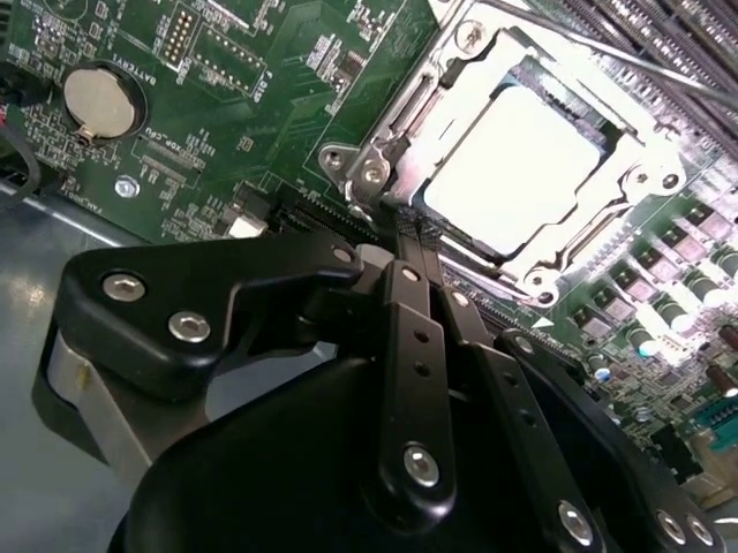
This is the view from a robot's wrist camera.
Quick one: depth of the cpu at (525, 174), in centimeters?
13.9 cm
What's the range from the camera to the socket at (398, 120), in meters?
0.133 m
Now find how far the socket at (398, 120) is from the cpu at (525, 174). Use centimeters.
4.2 cm
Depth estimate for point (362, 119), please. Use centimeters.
13.9 cm
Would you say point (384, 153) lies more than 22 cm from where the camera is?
no
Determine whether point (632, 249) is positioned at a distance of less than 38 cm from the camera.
yes
